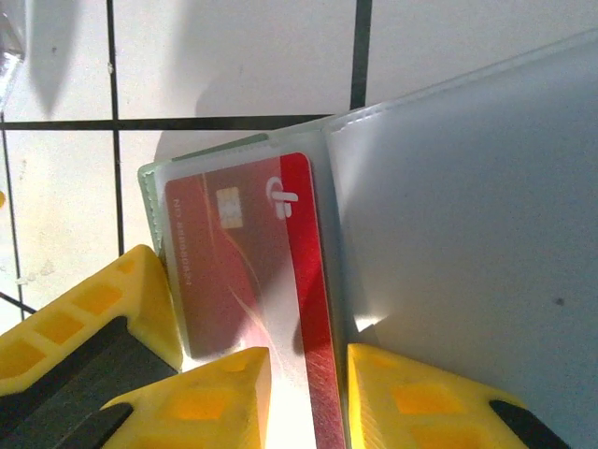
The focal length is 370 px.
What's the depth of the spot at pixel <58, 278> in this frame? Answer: 183 millimeters
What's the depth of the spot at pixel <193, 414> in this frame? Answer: 71 millimeters
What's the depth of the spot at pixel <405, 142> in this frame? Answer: 82 millimeters
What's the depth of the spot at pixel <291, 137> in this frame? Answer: 97 millimeters
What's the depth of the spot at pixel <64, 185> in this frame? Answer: 167 millimeters
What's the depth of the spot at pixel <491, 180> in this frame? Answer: 74 millimeters
